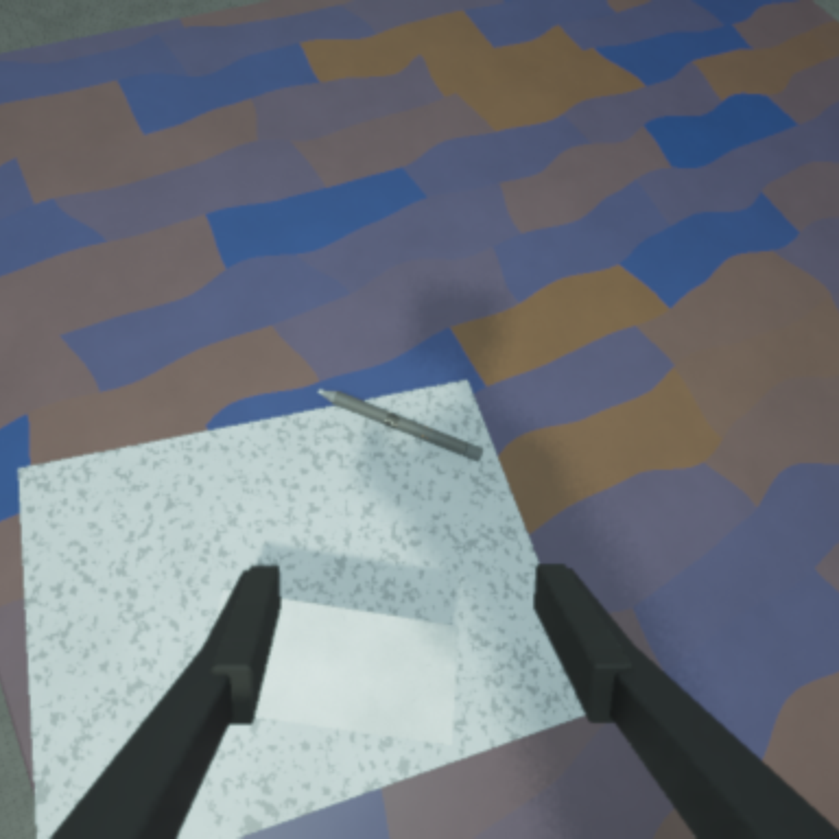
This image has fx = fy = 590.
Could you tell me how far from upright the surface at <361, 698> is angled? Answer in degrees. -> about 90 degrees
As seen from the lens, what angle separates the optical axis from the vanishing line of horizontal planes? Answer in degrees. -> about 62 degrees
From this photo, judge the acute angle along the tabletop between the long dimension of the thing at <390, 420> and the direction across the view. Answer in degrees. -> about 19 degrees
